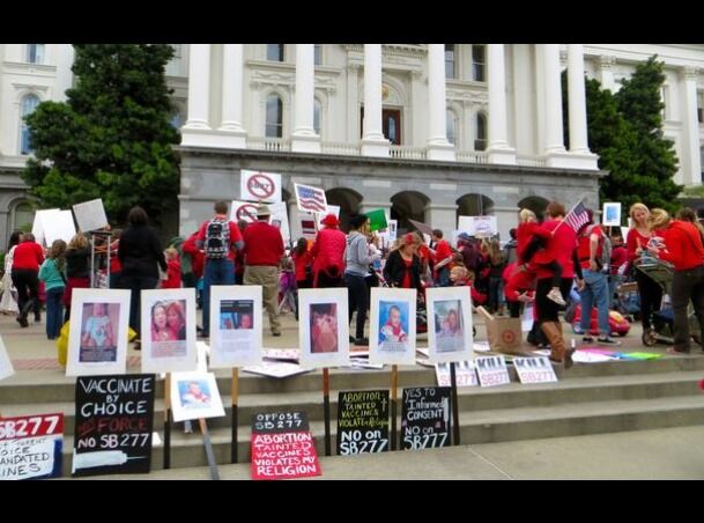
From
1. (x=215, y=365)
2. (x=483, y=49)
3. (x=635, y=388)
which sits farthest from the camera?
(x=483, y=49)

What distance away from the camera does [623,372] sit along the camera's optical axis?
6.67 metres

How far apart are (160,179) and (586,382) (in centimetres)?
2354

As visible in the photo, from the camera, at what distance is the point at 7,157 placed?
106 ft

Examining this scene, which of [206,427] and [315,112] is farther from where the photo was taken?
[315,112]

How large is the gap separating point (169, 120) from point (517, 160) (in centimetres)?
2029

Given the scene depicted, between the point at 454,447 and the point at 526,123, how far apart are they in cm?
2941

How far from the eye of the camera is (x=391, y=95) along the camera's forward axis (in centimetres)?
3117

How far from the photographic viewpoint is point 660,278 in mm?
7781

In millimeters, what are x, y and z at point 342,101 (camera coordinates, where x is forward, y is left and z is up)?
(30078, 543, 9396)

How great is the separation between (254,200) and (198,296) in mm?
2810

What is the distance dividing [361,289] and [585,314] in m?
3.69

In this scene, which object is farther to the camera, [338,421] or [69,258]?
[69,258]

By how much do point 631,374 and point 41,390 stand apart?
6944 mm

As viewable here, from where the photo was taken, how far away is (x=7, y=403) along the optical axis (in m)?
5.04

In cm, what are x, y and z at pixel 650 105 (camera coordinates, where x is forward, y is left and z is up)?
(3581, -2084, 1086)

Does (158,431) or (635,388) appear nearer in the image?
(158,431)

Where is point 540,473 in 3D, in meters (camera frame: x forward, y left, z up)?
(4.34, -1.59, -1.79)

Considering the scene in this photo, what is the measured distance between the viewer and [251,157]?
23609 millimetres

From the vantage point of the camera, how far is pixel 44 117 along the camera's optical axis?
25.7 m

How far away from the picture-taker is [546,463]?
4.56 metres

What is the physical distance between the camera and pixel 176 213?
29.1 metres

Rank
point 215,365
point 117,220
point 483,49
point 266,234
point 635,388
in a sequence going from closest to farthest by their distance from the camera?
point 215,365, point 635,388, point 266,234, point 117,220, point 483,49
